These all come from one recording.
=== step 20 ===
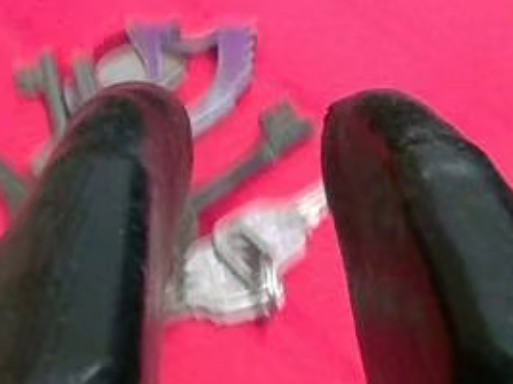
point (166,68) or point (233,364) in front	point (233,364)
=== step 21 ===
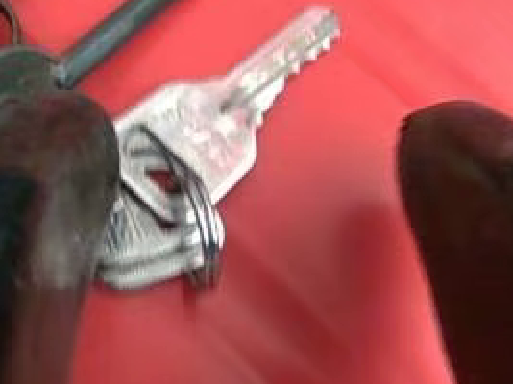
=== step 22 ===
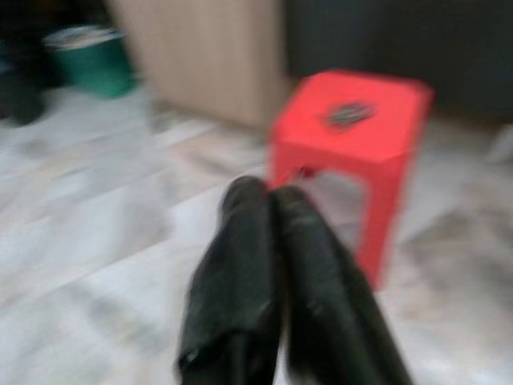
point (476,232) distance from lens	92.4cm
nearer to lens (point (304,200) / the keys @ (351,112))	point (304,200)
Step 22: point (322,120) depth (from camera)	67.0cm
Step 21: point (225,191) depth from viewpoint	11.3cm
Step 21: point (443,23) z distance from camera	13.4cm
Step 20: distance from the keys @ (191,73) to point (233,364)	10.0cm
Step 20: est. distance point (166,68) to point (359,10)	7.6cm
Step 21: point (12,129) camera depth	9.0cm
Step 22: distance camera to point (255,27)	95.9cm
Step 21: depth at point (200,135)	11.5cm
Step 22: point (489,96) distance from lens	89.0cm
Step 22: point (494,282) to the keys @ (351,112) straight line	63.4cm
